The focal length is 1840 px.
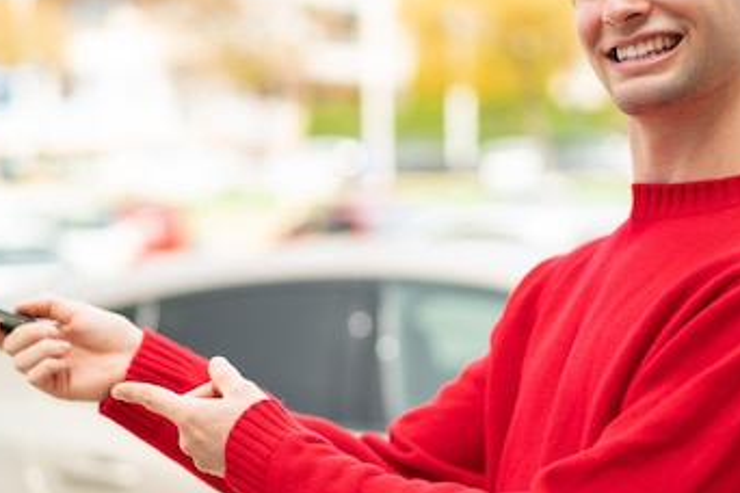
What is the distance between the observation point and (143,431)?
1.97m

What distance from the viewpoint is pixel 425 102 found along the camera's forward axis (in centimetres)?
7499

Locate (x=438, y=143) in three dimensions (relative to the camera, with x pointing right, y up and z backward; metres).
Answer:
(2.75, 4.15, -74.39)

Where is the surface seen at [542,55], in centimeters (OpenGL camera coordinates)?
(561, 625, -6007)

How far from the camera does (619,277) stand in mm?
1860

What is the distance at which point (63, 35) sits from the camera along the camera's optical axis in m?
67.1

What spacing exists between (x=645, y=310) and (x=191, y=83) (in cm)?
6932

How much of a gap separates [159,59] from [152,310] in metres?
65.4

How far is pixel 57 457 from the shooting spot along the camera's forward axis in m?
5.10

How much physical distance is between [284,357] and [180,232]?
22.6 meters

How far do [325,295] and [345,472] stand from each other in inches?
130

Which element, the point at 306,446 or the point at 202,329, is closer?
the point at 306,446

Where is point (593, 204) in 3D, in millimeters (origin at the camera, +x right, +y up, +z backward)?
(2558, 482, -21058)

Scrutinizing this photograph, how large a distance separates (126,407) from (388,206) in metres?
20.5

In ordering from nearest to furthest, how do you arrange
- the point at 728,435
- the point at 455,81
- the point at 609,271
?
the point at 728,435 < the point at 609,271 < the point at 455,81

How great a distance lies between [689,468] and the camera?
1597 mm

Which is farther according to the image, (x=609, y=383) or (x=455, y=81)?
(x=455, y=81)

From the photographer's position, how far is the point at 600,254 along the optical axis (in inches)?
78.5

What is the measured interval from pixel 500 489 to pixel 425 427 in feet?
0.87

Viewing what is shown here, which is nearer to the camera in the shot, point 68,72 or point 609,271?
point 609,271

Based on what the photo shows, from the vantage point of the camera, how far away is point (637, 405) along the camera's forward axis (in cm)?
166

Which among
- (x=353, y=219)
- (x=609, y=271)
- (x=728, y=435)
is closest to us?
(x=728, y=435)

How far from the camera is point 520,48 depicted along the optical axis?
60508mm
